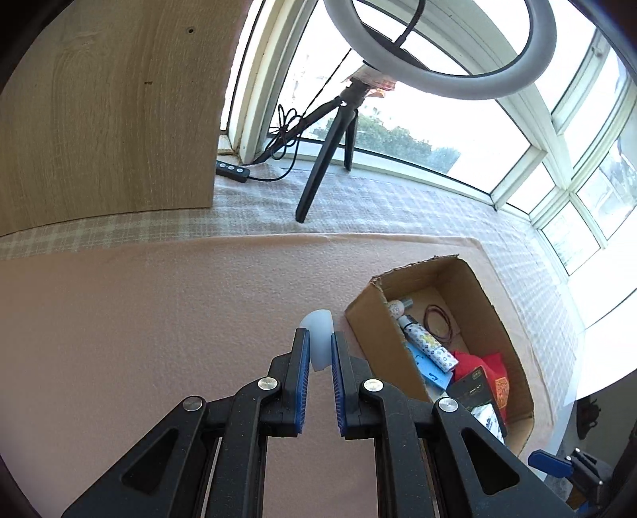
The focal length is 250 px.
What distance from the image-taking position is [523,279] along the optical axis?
519 mm

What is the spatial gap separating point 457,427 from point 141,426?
0.652ft

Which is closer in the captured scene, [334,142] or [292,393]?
[292,393]

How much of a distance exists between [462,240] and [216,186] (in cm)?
45.9

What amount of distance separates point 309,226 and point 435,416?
0.27 meters

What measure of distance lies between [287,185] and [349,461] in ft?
1.12

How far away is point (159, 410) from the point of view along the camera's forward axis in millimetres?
134

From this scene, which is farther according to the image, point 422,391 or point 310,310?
point 310,310

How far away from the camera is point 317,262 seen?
270mm

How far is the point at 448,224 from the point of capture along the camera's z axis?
1.550ft

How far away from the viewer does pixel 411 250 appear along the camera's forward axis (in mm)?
349

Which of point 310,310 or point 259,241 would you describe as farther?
point 259,241

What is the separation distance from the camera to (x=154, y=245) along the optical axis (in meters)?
0.21

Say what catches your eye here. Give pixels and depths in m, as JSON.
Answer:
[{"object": "small translucent white cap", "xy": [319, 339], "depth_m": 0.122}, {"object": "pink mat", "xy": [139, 327], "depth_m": 0.162}, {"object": "cardboard box", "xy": [488, 303], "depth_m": 0.254}]

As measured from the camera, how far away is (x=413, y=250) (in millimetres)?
352

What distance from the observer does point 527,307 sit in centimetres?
44.0

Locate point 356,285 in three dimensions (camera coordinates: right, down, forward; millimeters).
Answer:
(41, 15, 272)

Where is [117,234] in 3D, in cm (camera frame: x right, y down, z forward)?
(-22.0, -4.1, 19.7)
